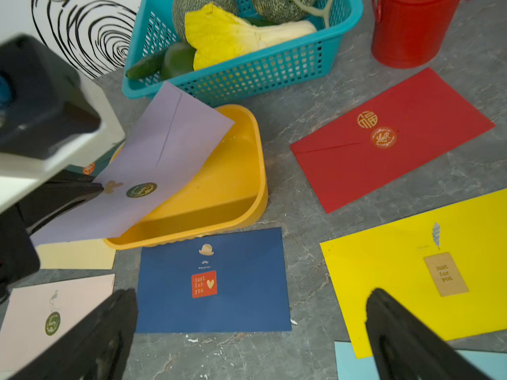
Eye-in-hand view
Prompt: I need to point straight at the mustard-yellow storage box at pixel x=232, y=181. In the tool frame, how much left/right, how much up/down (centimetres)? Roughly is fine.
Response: Move 3 centimetres left and 10 centimetres down.

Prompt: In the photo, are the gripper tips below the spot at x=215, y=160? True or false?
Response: True.

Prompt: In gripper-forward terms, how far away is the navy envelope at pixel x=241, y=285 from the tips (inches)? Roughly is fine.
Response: Approx. 6 inches.

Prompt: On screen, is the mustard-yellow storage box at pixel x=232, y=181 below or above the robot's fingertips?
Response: In the image, the mustard-yellow storage box at pixel x=232, y=181 is above the robot's fingertips.

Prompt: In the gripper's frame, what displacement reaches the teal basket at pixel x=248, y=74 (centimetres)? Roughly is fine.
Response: The fingertips will meet the teal basket at pixel x=248, y=74 after a gripper-frame move of 1 centimetre left, 4 centimetres up and 31 centimetres forward.

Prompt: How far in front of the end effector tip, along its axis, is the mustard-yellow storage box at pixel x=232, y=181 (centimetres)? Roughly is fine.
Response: Approximately 26 centimetres.

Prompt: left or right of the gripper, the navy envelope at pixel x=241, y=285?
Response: I'm going with left.

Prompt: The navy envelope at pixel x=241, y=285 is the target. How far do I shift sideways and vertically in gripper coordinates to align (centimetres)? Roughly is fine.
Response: The gripper should go 1 centimetre left and 18 centimetres down.

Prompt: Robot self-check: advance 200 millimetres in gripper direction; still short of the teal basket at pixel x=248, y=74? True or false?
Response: true

